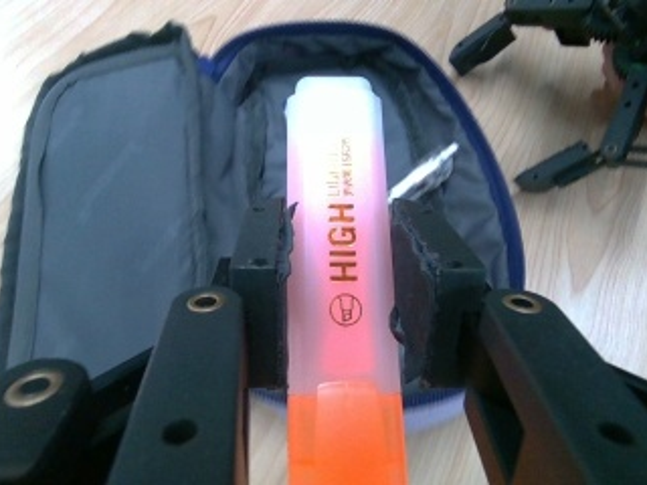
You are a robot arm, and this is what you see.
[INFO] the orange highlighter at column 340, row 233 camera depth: 9.9 centimeters
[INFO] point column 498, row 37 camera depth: 28.0 centimeters
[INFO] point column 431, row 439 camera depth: 20.0 centimeters
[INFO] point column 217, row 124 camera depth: 23.2 centimeters
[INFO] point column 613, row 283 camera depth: 24.6 centimeters
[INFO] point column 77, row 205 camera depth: 20.5 centimeters
